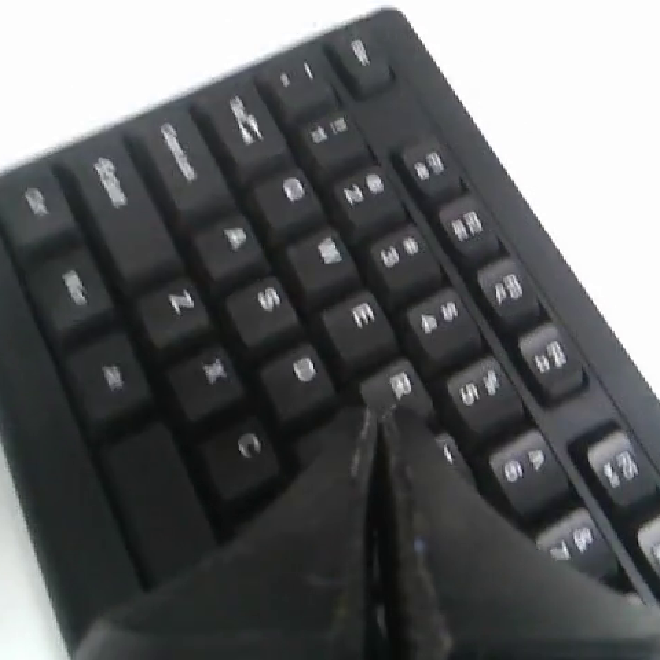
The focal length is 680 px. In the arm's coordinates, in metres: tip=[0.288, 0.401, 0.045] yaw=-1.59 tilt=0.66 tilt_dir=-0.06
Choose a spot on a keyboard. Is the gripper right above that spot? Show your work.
Keyboard: pixel (292, 244)
Going straight down, the gripper lands at: (367, 498)
Gap right in the image ≈ -0.019 m
Gap up in the image ≈ 0.063 m
Image right, in the arm's axes = (cos(yaw), sin(yaw)) = (cos(-1.59), sin(-1.59)) = (-0.019, -1.000)
Image up, in the arm's axes = (-sin(yaw), cos(yaw)) = (1.000, -0.019)
Move = gap right · image right + gap up · image up = -0.019 · (-0.019, -1.000) + 0.063 · (1.000, -0.019) = (0.063, 0.018) m
Goal = tip + move = (0.288, 0.401) + (0.063, 0.018) = (0.351, 0.419) m
Distance to move = √(0.063² + 0.018²) = 0.066 m
Lined up (within 0.02 m)? 0.066 ≥ 0.02, so no
